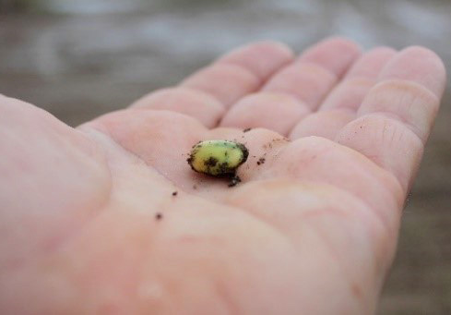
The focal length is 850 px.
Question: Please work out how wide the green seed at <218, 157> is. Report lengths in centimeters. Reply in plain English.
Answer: To fit around the green seed at <218, 157>, the fingers should spread 0.8 cm.

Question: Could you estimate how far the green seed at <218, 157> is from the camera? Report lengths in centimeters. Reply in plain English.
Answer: The green seed at <218, 157> is at a depth of 19.3 cm.

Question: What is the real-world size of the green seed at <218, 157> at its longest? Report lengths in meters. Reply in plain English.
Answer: Measured end to end, the green seed at <218, 157> is approximately 0.014 m.

